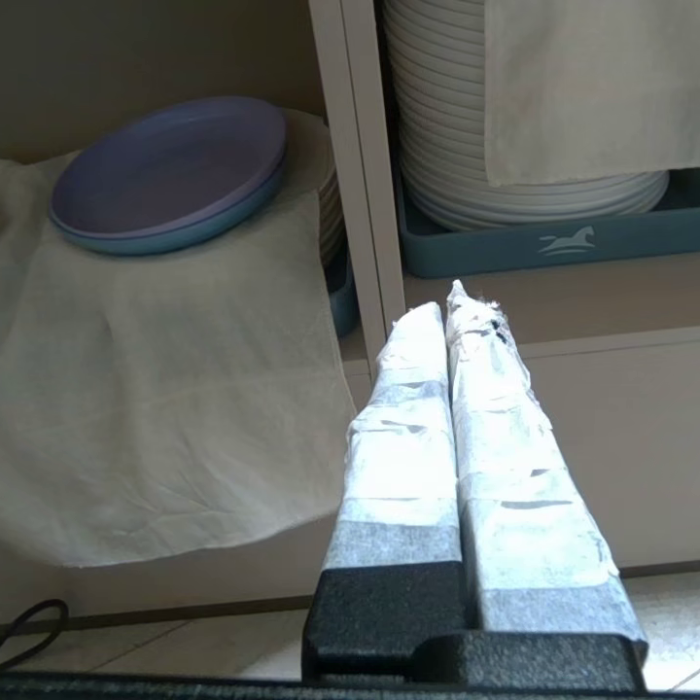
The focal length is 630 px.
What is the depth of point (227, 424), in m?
0.470
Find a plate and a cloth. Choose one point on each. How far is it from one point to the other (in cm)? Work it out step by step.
Plate: pixel (185, 161), depth ≈ 52.5 cm
Cloth: pixel (86, 409), depth ≈ 46.3 cm
Offset across the image ≈ 20.9 cm
Depth offset = 52.5 - 46.3 = 6.2 cm
Total distance = √(offset across the image² + depth offset²) = √(20.9² + 6.2²) = 21.8 cm
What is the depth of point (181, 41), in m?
0.605
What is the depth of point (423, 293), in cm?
48.8
